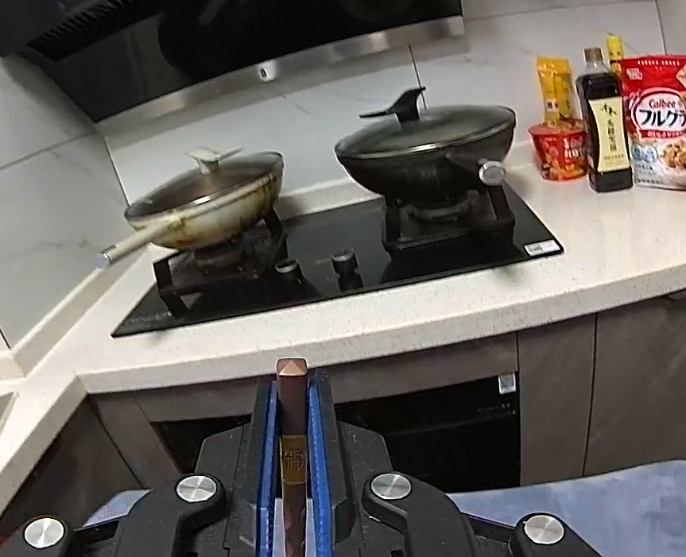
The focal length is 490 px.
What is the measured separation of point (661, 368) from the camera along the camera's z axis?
0.650m

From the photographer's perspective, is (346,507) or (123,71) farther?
(123,71)

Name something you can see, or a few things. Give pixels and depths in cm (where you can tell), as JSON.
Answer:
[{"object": "blue cloth", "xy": [634, 540], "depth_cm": 32.5}, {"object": "brown chopstick", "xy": [294, 532]}]

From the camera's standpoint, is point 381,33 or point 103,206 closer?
point 381,33

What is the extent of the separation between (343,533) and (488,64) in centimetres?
112.9

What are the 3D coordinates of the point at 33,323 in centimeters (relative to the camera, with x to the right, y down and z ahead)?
(-58.3, 8.9, 80.1)

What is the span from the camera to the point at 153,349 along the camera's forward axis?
2.405ft

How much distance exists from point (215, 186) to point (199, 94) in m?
0.340

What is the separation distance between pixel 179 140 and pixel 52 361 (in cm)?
62.3

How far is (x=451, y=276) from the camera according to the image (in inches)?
28.00

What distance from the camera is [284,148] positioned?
1.133m

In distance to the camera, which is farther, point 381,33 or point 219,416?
point 381,33

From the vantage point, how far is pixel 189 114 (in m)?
1.102

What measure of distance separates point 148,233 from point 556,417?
69.9cm

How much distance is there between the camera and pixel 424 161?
0.720m

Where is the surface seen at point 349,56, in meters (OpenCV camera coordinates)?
(0.021, -0.476, 0.983)

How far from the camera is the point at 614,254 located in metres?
0.637

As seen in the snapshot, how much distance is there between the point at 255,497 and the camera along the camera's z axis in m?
0.078
